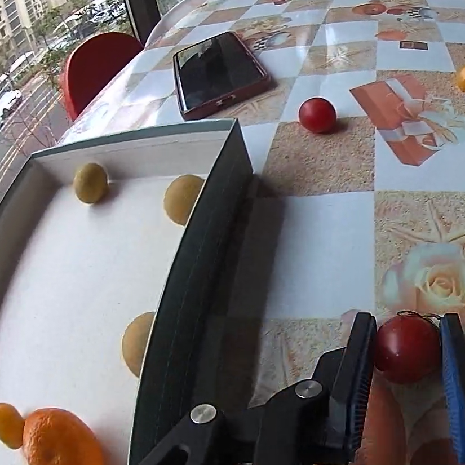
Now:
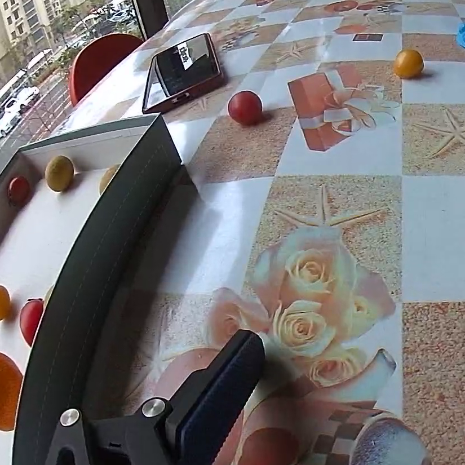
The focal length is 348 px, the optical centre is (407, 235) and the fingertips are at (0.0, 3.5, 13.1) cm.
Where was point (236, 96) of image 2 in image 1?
[307, 103]
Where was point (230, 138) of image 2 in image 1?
[303, 147]
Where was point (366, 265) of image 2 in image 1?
out of view
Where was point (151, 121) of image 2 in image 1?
[227, 126]
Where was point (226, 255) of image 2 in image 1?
[346, 275]
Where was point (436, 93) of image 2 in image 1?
out of view
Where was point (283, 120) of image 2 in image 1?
[361, 130]
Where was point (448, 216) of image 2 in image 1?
out of view
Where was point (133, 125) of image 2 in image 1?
[192, 130]
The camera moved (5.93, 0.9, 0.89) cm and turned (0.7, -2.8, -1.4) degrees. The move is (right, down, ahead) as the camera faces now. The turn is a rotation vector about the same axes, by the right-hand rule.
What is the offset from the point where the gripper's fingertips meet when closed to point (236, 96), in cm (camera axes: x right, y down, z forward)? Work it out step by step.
Same point in image 1: (307, 103)
Lens distortion: too large to triangulate
Estimated depth: about 18.6 cm
Right of the camera: about -10.7 cm
Down from the camera: about -8.6 cm
From the fingertips = (right, down, depth) - fingertips = (-10.7, -8.6, 18.6) - (0.0, 3.5, 13.1) = (-10.7, -12.1, 5.5) cm
If I closed now, would that point be between the fingertips? no
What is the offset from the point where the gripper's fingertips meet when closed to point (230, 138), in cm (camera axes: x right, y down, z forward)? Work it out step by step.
Same point in image 1: (303, 147)
Lens distortion: too large to triangulate
Estimated depth: about 18.9 cm
Right of the camera: about -11.0 cm
Down from the camera: about -6.0 cm
From the fingertips = (right, down, depth) - fingertips = (-11.0, -6.0, 18.9) - (0.0, 3.5, 13.1) = (-11.0, -9.5, 5.8) cm
If I closed now, would that point be between the fingertips? no
